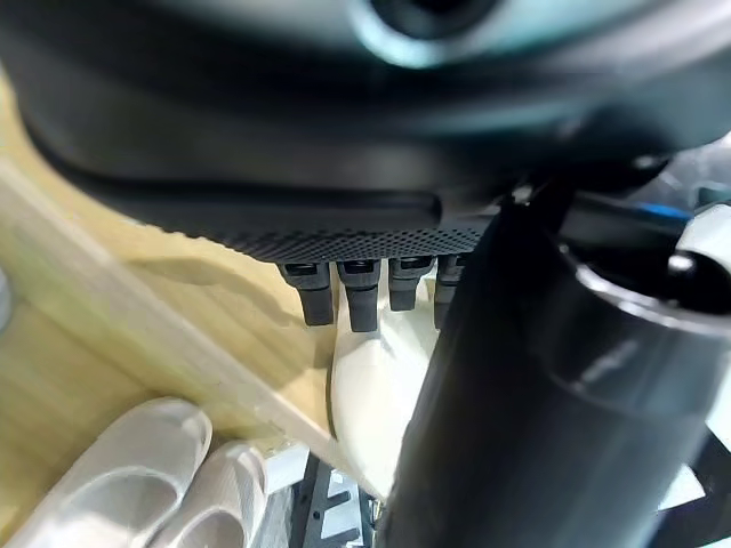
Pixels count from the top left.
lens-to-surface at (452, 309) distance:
73 mm
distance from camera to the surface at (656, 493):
62 mm
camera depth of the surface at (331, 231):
75 mm
